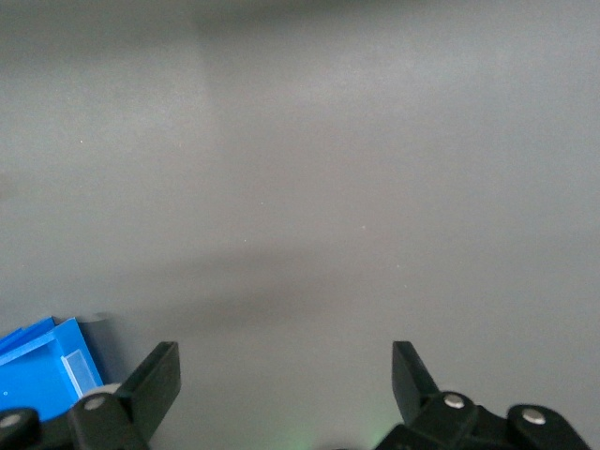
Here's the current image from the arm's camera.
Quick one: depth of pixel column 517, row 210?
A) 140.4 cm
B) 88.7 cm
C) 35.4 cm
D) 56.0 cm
D)
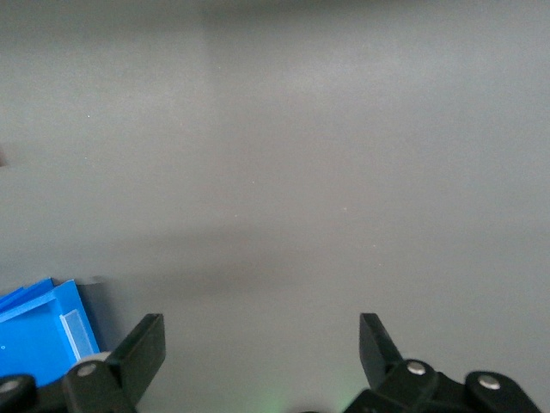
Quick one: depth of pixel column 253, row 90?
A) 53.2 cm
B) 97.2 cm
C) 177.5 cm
A)
